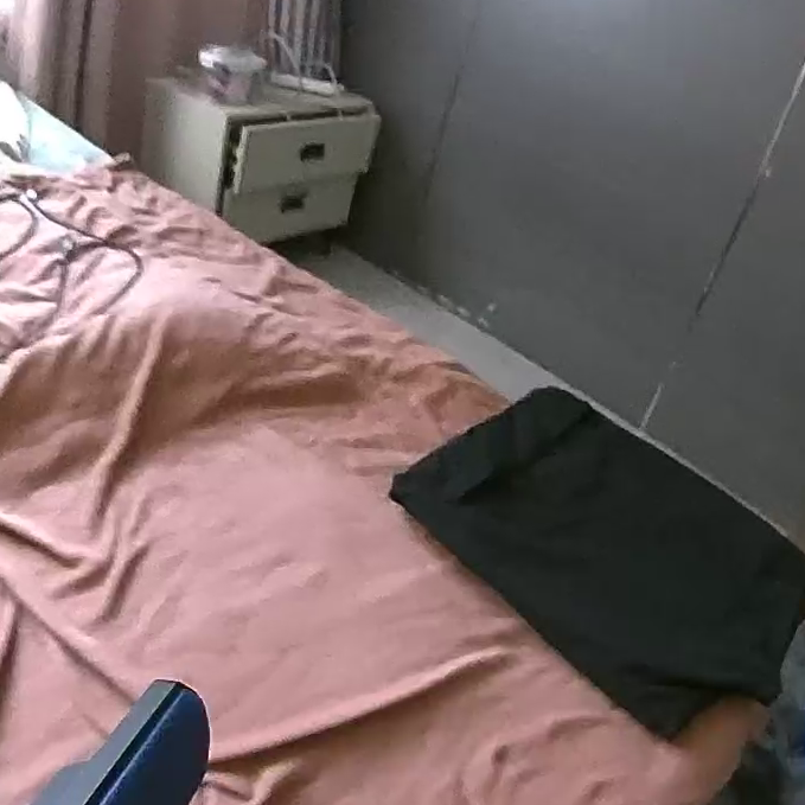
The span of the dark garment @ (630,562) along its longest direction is 31.3cm.
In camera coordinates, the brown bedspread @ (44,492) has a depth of 46.8cm.
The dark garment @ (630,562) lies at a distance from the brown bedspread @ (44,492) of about 44.4cm.
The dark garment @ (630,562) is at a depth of 53.9cm.
